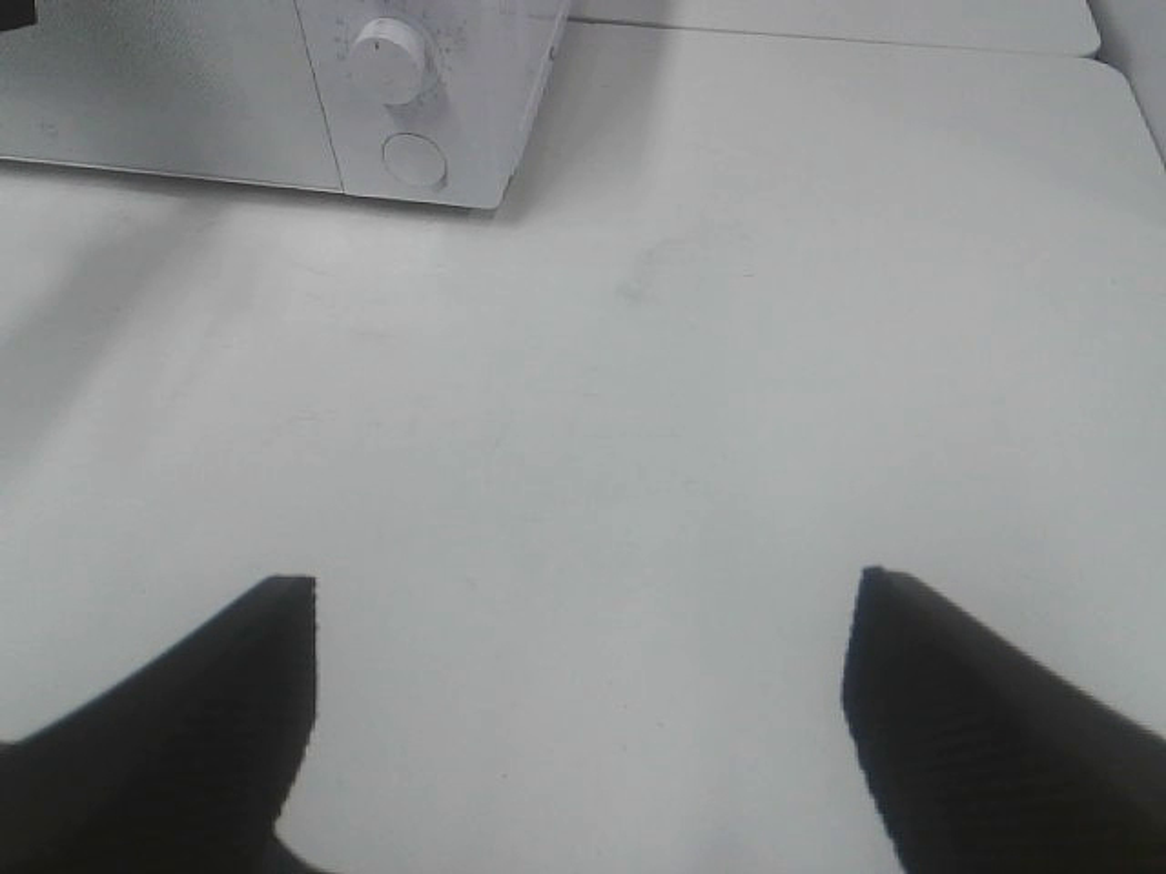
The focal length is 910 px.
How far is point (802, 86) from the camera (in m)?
0.625
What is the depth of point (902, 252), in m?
0.519
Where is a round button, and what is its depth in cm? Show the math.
Position in the image: (414, 159)
Edge pixels: (382, 156), (445, 164)
Apparent size = sqrt((445 - 382)**2 + (164 - 156)**2) = 64 px
Actual size ~ 3.5 cm
Depth = focal length * actual size / apparent size = 910 * 3.5 / 64 = 49.8 cm
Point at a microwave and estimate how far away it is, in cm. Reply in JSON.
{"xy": [367, 99], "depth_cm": 47.7}
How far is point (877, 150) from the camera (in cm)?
57.9
